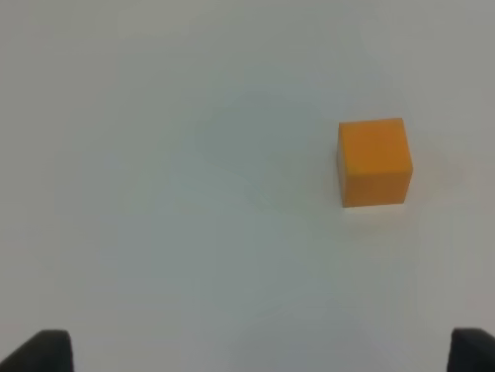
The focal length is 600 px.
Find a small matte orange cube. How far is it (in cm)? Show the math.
Position in the image: (374, 156)
Endpoints: (371, 121), (378, 204)
Size in the image = sqrt((378 - 371)^2 + (204 - 121)^2) = 83 px
Real size: about 5.3 cm
Depth = focal length * real size / size in the image = 600 * 5.3 / 83 = 38.3 cm
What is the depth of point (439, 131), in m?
0.420
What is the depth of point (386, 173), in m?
0.360
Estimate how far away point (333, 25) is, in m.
0.480
